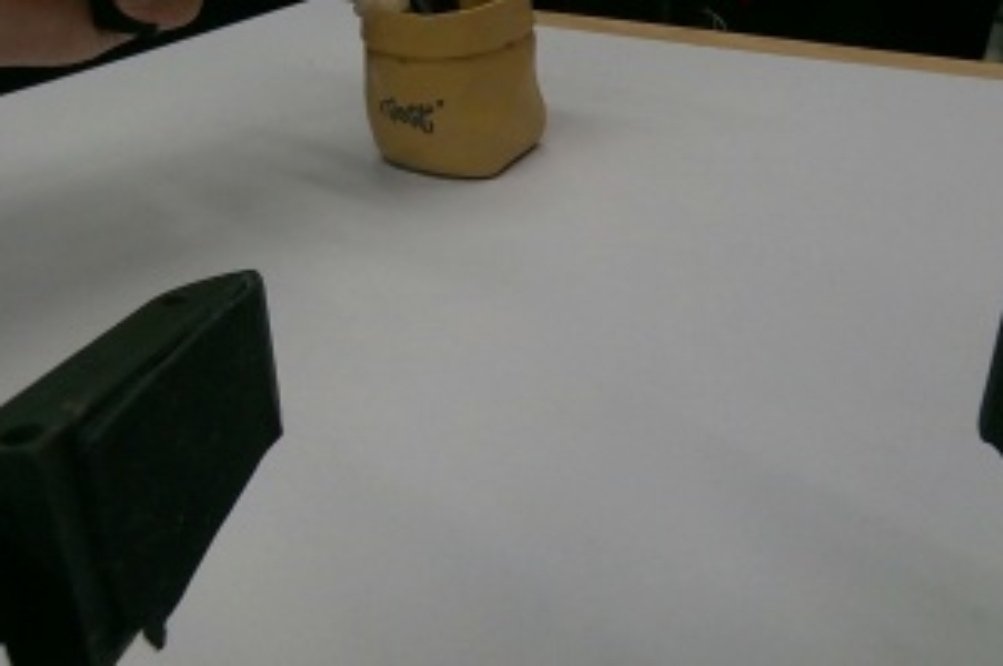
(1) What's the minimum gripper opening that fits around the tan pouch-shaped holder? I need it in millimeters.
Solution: approximately 75 mm
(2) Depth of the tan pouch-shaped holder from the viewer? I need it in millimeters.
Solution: approximately 315 mm
